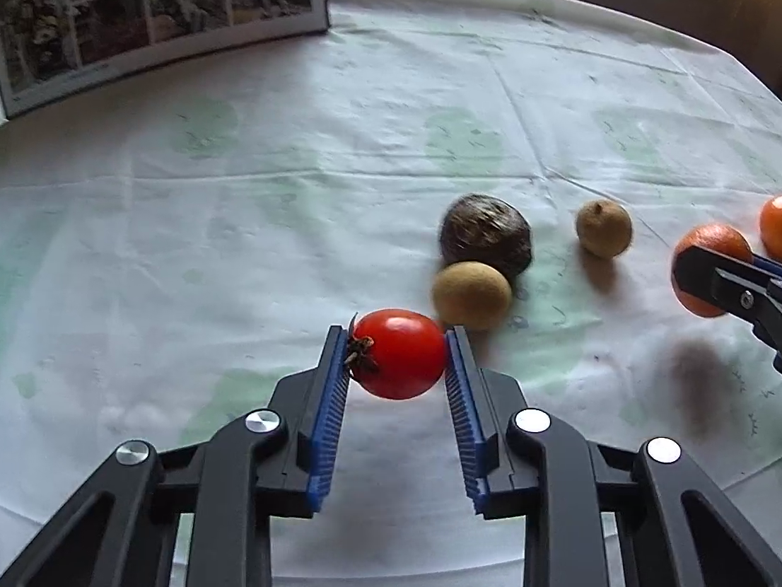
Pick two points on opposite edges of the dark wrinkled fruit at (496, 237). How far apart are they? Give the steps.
Physical size: about 3.7 cm
Opposite edges: (442, 224), (531, 246)
Size in the image = sqrt((531 - 442)^2 + (246 - 224)^2) = 92 px
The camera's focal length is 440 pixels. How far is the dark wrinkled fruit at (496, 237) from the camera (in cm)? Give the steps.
Distance = focal length * physical size / size in the image = 440 * 3.7 / 92 = 17.7 cm
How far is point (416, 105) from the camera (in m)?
0.27
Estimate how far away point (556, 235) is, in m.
0.20
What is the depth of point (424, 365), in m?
0.11
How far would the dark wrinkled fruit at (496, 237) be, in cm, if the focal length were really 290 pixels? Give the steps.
Distance = focal length * physical size / size in the image = 290 * 3.7 / 92 = 11.7 cm
